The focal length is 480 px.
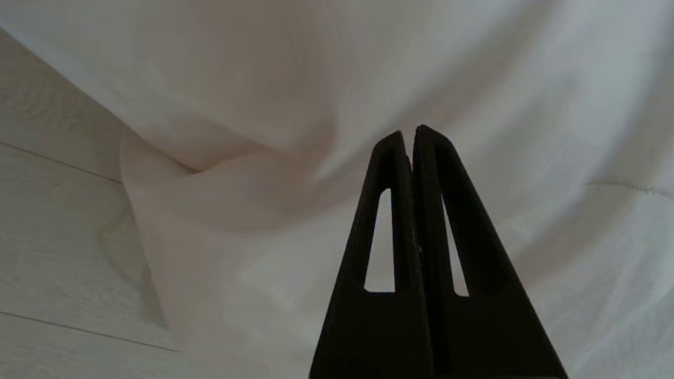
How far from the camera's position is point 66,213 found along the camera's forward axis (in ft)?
2.033

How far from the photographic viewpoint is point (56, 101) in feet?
1.976

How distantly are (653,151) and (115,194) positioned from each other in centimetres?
60.2

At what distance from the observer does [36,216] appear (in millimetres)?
610

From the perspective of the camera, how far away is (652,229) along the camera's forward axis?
22.3 centimetres

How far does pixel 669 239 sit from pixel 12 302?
0.683 metres

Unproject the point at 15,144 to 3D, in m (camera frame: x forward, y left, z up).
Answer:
(0.593, 0.381, 0.054)

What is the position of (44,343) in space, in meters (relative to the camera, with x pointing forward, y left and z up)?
(0.629, 0.362, -0.191)

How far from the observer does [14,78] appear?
58.5cm

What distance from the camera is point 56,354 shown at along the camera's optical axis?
0.634 m

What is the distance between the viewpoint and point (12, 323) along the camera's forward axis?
615mm

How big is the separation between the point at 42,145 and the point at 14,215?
89 mm

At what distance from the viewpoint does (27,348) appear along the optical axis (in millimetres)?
623

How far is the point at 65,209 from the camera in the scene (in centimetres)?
61.9

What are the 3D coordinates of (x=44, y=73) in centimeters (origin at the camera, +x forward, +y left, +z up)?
(59.4, 35.1, 14.1)
